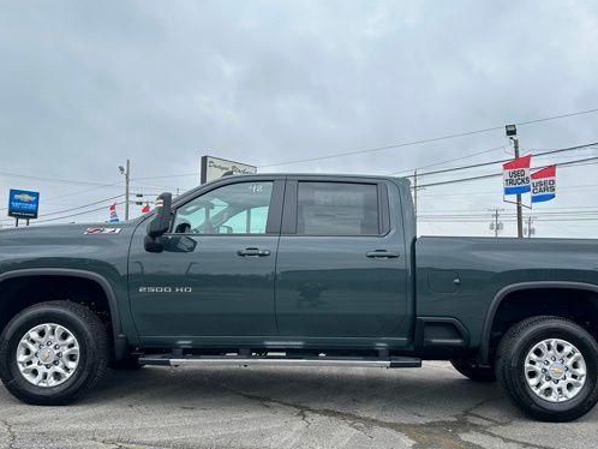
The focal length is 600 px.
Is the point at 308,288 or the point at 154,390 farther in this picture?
the point at 154,390

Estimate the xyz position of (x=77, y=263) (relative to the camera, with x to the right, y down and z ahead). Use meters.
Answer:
(-1.86, 0.33, 5.12)

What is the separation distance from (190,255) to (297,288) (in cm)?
94

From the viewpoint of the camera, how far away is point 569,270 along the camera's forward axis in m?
4.91

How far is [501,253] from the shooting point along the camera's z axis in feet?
16.2

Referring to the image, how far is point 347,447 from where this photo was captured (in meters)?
4.12

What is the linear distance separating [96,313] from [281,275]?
175cm

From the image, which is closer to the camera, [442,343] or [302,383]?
[442,343]

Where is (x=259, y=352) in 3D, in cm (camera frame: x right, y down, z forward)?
(-33, 109, 512)

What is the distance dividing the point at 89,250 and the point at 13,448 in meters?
1.69

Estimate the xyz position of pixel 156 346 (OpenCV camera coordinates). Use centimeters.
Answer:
(-120, 103, 514)

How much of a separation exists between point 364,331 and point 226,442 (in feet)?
4.73

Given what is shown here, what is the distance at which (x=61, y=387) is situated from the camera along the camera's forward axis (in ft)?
16.5

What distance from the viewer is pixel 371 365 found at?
4.86 meters

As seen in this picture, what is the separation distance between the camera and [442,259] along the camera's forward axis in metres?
4.94

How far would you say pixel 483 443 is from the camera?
169 inches

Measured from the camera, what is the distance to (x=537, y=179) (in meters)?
25.0

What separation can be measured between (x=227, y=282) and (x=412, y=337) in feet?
5.28

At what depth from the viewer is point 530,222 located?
192ft

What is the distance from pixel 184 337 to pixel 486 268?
2.59 meters

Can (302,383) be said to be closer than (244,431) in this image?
No
